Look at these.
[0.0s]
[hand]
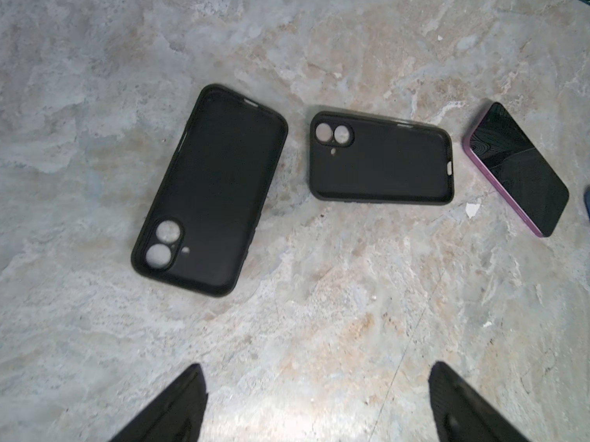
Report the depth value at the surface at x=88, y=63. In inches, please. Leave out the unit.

8.3

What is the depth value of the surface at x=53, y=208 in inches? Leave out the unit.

7.8

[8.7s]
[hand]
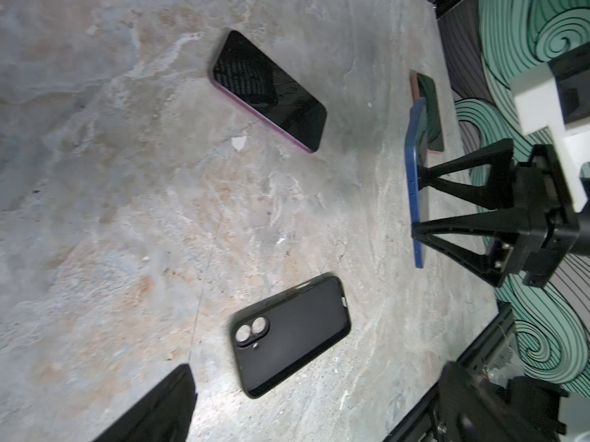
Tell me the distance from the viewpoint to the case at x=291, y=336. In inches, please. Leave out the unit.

11.8

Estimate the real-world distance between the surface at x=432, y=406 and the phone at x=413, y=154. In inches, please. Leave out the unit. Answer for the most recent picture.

16.0

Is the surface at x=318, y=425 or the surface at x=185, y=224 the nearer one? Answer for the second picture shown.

surface at x=185, y=224

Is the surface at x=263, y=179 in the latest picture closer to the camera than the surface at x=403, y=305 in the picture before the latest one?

nope

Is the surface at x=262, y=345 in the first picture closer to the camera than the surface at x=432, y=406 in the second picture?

yep

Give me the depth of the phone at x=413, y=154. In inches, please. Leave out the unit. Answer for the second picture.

8.1

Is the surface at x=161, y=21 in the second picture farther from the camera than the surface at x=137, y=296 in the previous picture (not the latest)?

yep

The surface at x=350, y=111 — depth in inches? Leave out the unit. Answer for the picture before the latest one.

9.9

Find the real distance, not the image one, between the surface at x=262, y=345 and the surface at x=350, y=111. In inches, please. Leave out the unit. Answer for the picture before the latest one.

8.3

